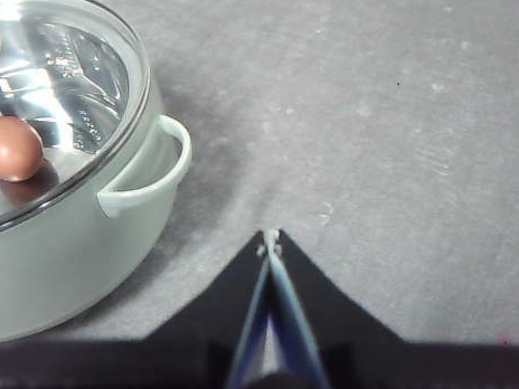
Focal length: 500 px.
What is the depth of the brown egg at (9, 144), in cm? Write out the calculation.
Actual size ≈ 4.6 cm
Endpoints: (9, 116), (9, 180)
Apparent size = 180 - 116 = 64 px
Distance from the camera = focal length * actual size / apparent size = 500 * 4.6 / 64 = 35.9 cm
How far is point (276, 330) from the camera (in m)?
0.114
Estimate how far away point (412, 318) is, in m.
0.368
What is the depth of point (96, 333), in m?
0.361
